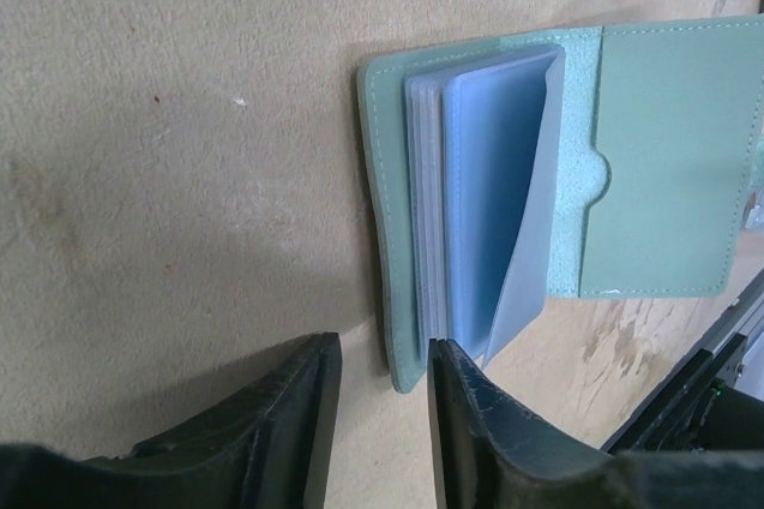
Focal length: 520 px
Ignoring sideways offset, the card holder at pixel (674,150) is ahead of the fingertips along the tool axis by 7.2 cm.
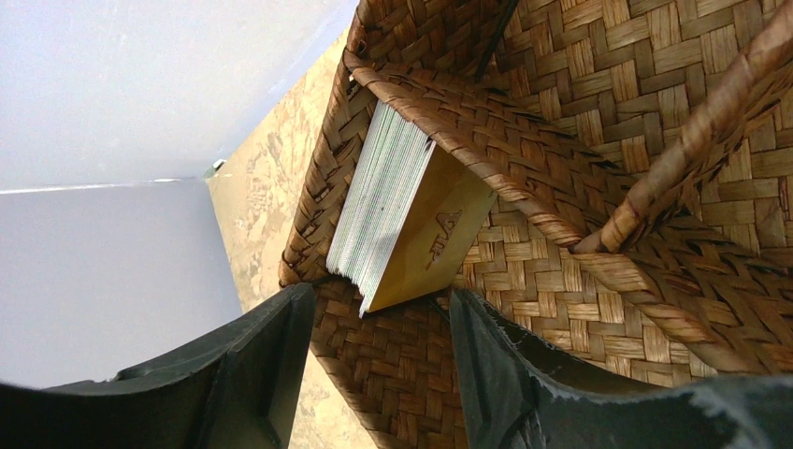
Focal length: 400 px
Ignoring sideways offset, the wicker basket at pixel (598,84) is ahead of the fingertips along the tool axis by 5.6 cm.
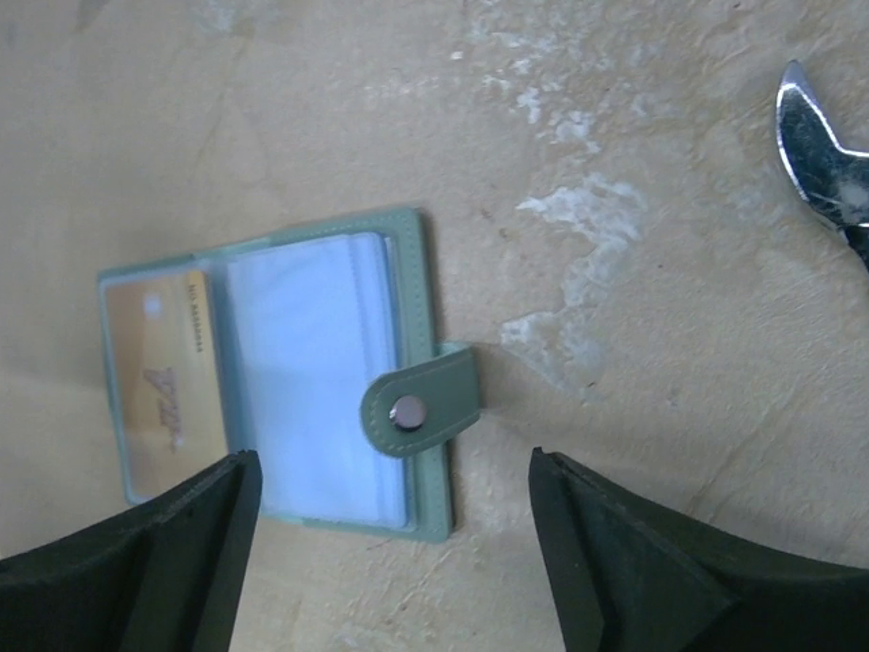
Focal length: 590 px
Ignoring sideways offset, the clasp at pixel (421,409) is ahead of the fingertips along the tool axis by 1.4 cm.
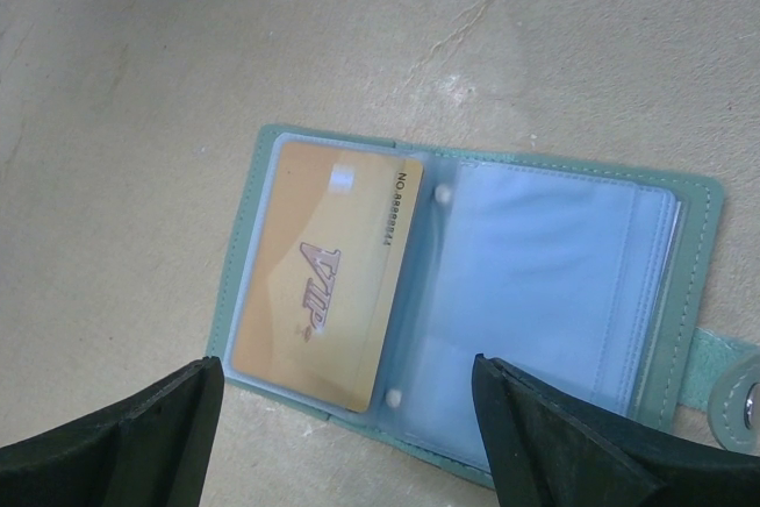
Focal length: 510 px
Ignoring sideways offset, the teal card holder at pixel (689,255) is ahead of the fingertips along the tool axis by 2.1 cm.
